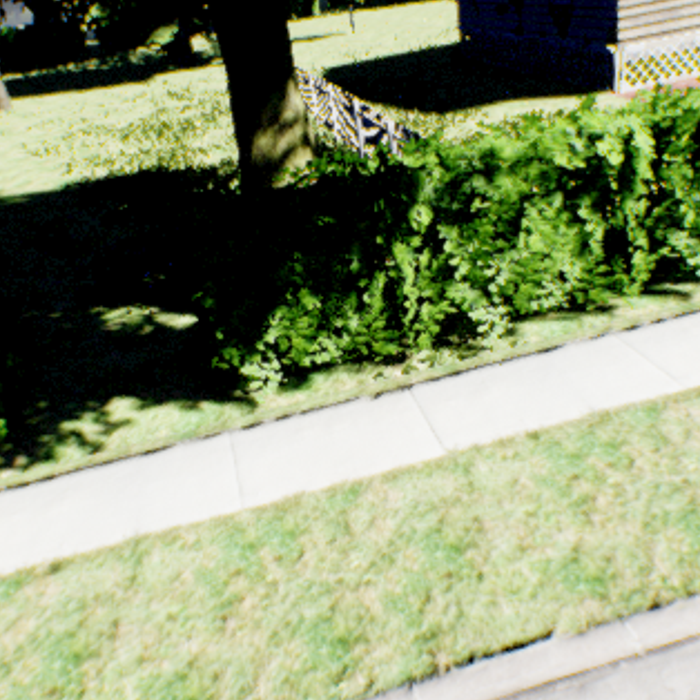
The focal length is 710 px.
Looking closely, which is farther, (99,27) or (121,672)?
(99,27)

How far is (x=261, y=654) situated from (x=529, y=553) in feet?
6.31

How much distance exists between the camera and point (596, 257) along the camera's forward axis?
769 centimetres

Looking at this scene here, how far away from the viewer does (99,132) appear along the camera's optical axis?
23.6 metres

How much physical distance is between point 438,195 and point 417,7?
157 feet

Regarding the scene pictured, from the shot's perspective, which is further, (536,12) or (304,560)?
(536,12)

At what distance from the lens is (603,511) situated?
5281 mm

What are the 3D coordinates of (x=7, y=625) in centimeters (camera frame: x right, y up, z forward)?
(-245, -196, 515)

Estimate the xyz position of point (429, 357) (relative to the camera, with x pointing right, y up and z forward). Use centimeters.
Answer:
(84, -6, 765)

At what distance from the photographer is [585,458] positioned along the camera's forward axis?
5808 mm

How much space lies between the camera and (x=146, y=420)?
7.45m

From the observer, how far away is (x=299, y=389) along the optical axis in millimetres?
7543

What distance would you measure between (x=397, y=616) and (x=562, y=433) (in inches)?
89.5

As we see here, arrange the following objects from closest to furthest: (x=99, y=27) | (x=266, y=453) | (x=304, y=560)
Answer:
(x=304, y=560)
(x=266, y=453)
(x=99, y=27)

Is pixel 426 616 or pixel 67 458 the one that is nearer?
pixel 426 616

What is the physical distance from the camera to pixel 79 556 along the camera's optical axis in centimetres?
566

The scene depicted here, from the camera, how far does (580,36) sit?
17.9 m

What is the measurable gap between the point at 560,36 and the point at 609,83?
1.92m

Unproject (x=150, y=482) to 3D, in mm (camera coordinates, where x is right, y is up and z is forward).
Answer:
(-1776, -1162, 6358)

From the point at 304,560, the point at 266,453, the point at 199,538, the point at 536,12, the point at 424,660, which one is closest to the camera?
the point at 424,660

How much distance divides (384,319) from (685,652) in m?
4.01

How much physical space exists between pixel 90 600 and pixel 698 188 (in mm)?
6900

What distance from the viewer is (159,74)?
120 ft
